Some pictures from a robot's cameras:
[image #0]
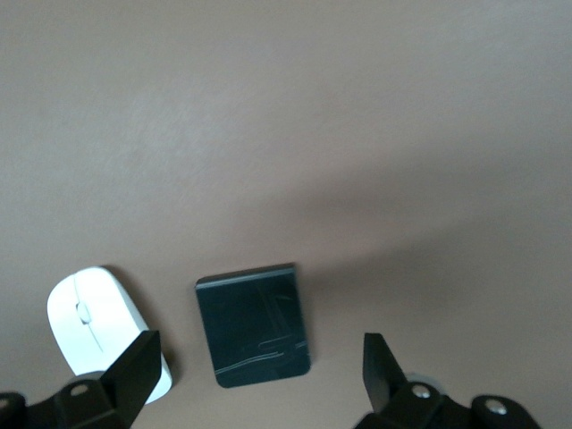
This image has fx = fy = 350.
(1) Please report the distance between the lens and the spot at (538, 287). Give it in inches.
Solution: approx. 10.3 in
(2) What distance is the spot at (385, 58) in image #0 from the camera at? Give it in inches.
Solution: approx. 9.3 in
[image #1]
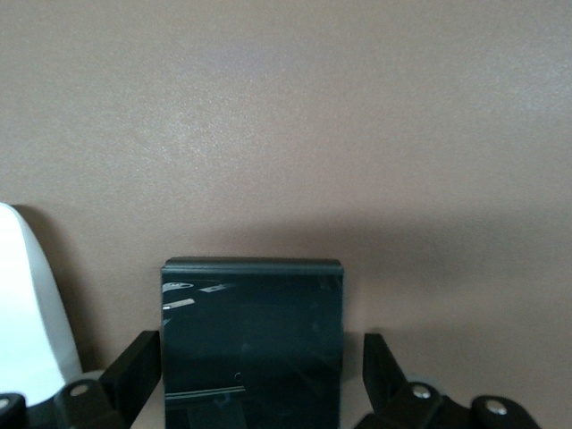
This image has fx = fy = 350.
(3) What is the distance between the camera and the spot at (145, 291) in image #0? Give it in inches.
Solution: approx. 10.2 in
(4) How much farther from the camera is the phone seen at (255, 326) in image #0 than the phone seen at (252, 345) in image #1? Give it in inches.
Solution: 4.3 in
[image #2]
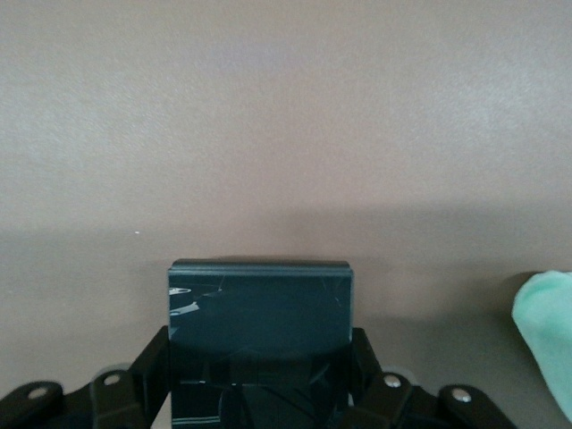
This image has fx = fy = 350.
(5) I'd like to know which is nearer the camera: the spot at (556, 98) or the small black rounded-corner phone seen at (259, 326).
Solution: the small black rounded-corner phone seen at (259, 326)
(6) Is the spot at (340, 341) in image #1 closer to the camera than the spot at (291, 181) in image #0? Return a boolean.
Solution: true
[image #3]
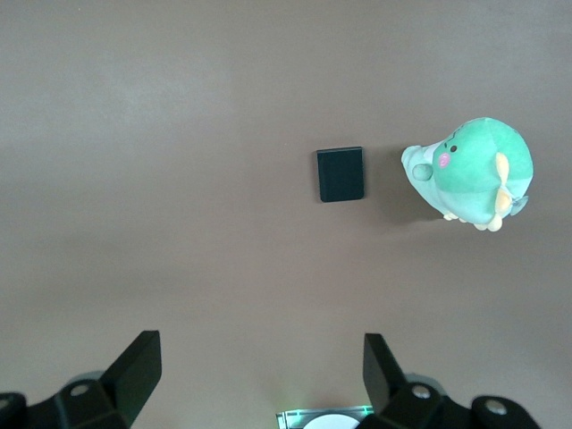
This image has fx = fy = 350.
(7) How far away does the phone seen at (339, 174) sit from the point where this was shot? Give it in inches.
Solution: approx. 21.7 in
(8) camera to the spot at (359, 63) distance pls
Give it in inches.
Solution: approx. 20.4 in
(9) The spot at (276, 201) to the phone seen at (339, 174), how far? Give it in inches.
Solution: approx. 4.5 in
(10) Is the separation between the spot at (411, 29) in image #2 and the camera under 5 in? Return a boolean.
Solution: false
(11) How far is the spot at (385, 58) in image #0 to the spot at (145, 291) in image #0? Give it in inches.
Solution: approx. 9.5 in
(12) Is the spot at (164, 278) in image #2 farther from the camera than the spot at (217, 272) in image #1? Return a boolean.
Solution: true
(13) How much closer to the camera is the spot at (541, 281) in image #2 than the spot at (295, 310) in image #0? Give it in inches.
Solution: 3.4 in
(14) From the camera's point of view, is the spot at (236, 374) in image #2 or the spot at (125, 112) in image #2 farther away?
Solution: the spot at (125, 112) in image #2
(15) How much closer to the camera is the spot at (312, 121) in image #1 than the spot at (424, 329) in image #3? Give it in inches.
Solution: 18.8 in
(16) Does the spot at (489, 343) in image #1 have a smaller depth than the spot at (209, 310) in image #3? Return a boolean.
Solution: true
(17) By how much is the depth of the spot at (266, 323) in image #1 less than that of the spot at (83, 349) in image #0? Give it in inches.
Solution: 4.4 in
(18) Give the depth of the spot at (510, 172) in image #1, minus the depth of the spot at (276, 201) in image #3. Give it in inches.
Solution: -17.0 in
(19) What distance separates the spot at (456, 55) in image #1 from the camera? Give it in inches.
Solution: approx. 5.8 in
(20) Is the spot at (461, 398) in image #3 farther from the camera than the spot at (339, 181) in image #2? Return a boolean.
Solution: true
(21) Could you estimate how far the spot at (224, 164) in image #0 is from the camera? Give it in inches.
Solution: approx. 9.7 in
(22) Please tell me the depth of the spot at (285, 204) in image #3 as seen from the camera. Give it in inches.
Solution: approx. 22.9 in
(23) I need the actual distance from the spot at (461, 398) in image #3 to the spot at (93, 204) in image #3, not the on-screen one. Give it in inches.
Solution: approx. 30.4 in
